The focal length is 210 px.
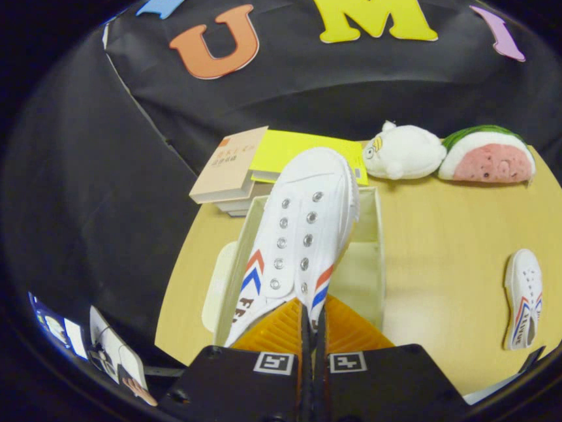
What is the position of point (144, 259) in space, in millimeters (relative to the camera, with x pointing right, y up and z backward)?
(-582, -225, -718)

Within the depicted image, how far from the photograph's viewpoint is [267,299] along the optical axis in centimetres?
13.8

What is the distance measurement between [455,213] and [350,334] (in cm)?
40.2

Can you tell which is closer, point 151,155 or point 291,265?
point 291,265

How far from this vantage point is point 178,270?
50.8 centimetres

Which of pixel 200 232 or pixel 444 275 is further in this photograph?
pixel 200 232

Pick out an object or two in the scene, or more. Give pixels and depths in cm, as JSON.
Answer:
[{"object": "wooden table", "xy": [451, 246], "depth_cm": 28.7}, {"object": "white shoe", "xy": [299, 233], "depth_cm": 14.8}]

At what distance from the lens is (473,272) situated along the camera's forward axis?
0.233m

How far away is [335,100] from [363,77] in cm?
12.8

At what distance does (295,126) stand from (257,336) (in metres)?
0.689

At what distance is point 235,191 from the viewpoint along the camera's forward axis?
0.440 metres

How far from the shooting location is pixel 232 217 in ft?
1.836

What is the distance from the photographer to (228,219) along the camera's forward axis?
560mm

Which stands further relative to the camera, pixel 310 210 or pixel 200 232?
pixel 200 232

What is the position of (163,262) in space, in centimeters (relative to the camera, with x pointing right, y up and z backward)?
(-52.9, -25.5, -79.6)

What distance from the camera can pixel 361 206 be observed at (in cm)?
28.2

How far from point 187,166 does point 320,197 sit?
2.922ft

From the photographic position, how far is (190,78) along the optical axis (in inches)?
20.43
